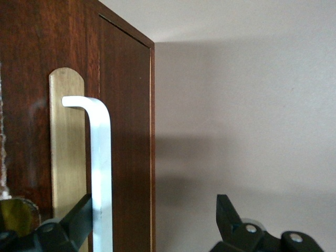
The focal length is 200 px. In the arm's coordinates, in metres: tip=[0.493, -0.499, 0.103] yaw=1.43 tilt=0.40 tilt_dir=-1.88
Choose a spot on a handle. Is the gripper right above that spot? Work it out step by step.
Handle: at (101, 173)
Going straight down, the gripper lands at: (195, 172)
Gap right in the image: about -0.022 m
Gap up in the image: about 0.032 m
Image right, in the arm's axes = (cos(yaw), sin(yaw)) = (cos(1.43), sin(1.43)) = (0.140, 0.990)
Image up, in the arm's axes = (-sin(yaw), cos(yaw)) = (-0.990, 0.140)
Move = gap right * image right + gap up * image up = -0.022 * (0.140, 0.990) + 0.032 * (-0.990, 0.140) = (-0.035, -0.017) m
Goal = tip + move = (0.493, -0.499) + (-0.035, -0.017) = (0.458, -0.516) m
Length of the move = sqrt((-0.035)^2 + (-0.017)^2) = 0.039 m
Lined up (within 0.02 m)? 0.039 >= 0.02, so no
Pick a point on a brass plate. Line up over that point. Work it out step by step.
Brass plate: at (65, 147)
Going straight down, the gripper lands at: (195, 172)
Gap right in the image: about -0.056 m
Gap up in the image: about 0.050 m
Image right, in the arm's axes = (cos(yaw), sin(yaw)) = (cos(1.43), sin(1.43)) = (0.140, 0.990)
Image up, in the arm's axes = (-sin(yaw), cos(yaw)) = (-0.990, 0.140)
Move = gap right * image right + gap up * image up = -0.056 * (0.140, 0.990) + 0.050 * (-0.990, 0.140) = (-0.057, -0.048) m
Goal = tip + move = (0.493, -0.499) + (-0.057, -0.048) = (0.436, -0.547) m
Length of the move = sqrt((-0.057)^2 + (-0.048)^2) = 0.075 m
Lined up already (within 0.02 m)? 0.075 >= 0.02, so no
